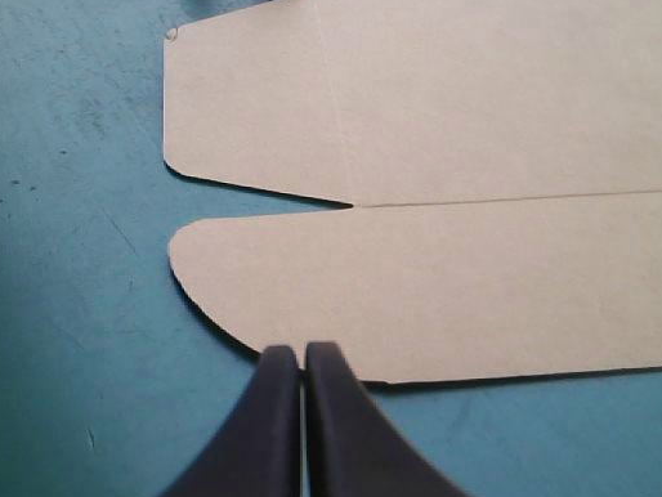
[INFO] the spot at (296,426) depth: 3.8 inches.
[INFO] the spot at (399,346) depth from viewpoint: 11.0 inches.
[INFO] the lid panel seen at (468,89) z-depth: 15.7 inches.
